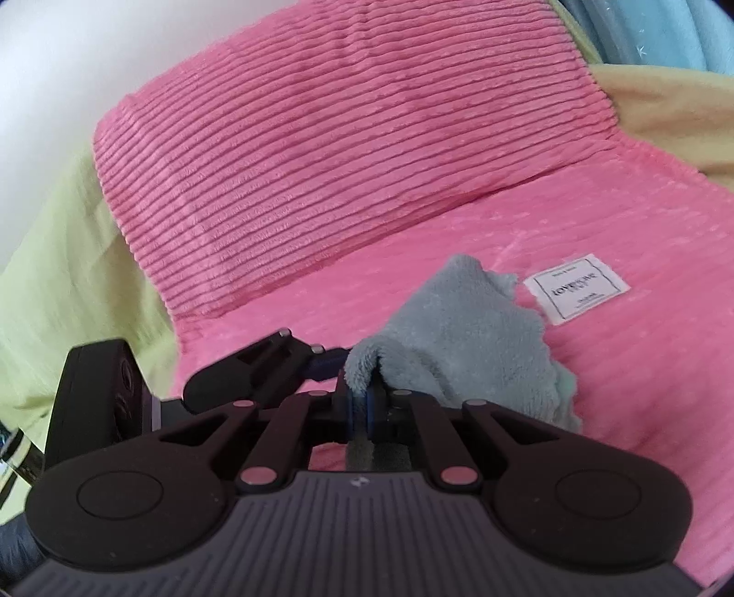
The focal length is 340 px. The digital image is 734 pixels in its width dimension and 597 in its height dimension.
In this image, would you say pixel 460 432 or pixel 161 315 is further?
pixel 161 315

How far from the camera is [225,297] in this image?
55.1 cm

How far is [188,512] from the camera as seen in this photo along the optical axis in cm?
4.2

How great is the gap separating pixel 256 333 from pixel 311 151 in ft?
0.89

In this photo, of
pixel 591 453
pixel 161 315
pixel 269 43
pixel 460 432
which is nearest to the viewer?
pixel 591 453

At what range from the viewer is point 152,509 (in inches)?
1.61

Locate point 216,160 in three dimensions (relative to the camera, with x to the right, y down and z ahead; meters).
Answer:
(-0.216, -0.201, 0.454)

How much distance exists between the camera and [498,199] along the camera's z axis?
46.1 cm

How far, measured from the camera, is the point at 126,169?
1.514 ft

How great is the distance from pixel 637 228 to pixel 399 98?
36.1 cm

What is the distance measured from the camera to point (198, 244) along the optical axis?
50.7 cm

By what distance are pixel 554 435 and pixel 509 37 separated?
1.984 ft

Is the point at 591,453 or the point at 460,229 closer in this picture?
the point at 591,453

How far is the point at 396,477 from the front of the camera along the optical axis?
56mm

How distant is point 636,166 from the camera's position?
36.2cm

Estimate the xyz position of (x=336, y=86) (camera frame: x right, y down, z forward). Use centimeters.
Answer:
(-3.4, -30.2, 43.0)

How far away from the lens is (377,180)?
472 mm

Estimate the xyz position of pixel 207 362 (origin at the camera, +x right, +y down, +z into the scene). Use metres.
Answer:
(-0.233, 0.104, 0.476)

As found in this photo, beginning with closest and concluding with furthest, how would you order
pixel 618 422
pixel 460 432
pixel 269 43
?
pixel 460 432
pixel 618 422
pixel 269 43

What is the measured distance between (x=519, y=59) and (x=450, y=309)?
20.14 inches

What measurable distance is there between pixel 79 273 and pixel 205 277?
33.9cm

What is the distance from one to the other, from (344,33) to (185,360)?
601 mm
